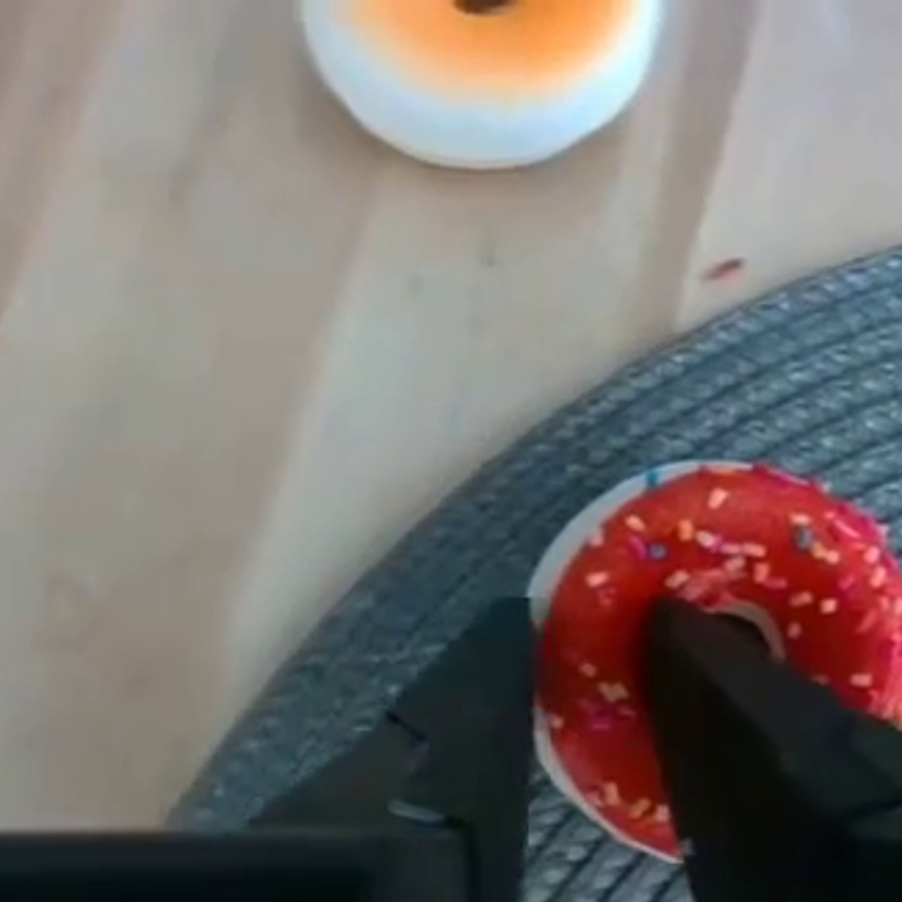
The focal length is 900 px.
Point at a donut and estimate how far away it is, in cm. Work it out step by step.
Pixel: (482, 81)
Endpoints: (327, 84), (640, 84)
Apparent size = 640 - 327 = 313 px
Physical size ≈ 4.1 cm
Depth = focal length * physical size / apparent size = 900 * 4.1 / 313 = 11.8 cm
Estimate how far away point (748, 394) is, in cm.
12.4
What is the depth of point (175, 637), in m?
0.115
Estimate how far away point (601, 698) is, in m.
0.097
